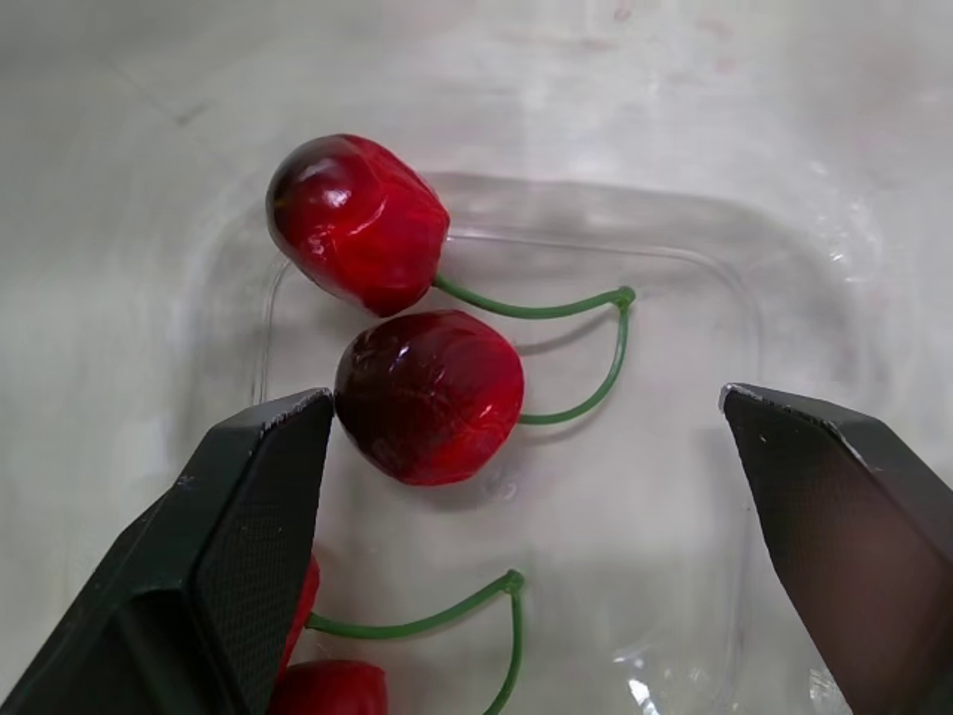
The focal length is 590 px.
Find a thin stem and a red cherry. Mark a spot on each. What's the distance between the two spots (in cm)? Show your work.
Thin stem: at (620, 297), depth ~ 11.9 cm
Red cherry: at (428, 386), depth ~ 9.3 cm
Offset across the image ~ 4.1 cm
Depth offset = 11.9 - 9.3 = 2.6 cm
Distance = sqrt(offset across the image**2 + depth offset**2) = sqrt(4.1**2 + 2.6**2) = 4.9 cm
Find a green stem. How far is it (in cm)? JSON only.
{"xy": [511, 584], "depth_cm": 11.6}
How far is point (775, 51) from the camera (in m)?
0.12
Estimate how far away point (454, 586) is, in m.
0.12
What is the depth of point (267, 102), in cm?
11.8
